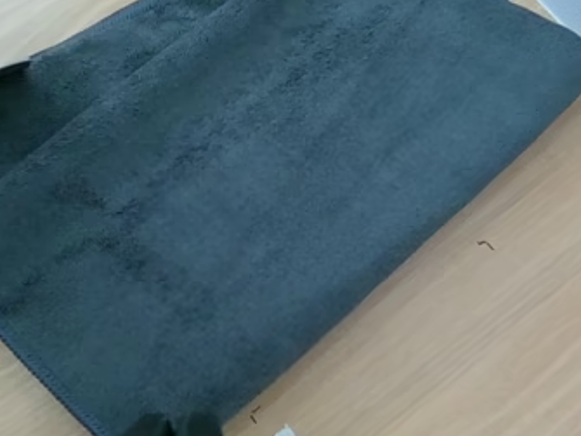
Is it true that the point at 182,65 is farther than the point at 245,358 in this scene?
Yes

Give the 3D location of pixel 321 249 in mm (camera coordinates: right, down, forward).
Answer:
(16, 17, 354)

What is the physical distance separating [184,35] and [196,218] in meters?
0.11

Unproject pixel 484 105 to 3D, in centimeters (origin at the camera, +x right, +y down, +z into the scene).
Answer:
(11.4, -6.6, 40.9)

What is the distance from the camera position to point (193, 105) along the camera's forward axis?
37.2cm

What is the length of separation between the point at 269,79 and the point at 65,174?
128mm

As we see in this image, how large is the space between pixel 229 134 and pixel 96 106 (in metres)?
0.07

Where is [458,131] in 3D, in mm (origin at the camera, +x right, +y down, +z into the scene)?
(97, -50, 399)

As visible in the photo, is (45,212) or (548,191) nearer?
(45,212)

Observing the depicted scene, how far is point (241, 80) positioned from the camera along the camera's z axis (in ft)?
1.26

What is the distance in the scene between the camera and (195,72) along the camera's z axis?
38.1 cm

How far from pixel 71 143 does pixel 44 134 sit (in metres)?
0.01

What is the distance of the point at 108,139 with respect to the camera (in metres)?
0.35

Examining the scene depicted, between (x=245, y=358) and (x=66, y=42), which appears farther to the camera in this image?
(x=66, y=42)

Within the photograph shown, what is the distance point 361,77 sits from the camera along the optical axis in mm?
401

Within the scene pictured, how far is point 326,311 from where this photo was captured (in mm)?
341

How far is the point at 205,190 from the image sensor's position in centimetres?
35.4

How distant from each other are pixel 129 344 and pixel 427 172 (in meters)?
0.19

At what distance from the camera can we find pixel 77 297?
317 millimetres

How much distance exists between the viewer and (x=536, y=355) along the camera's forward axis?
35.4 cm

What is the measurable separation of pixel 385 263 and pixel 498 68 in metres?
0.15
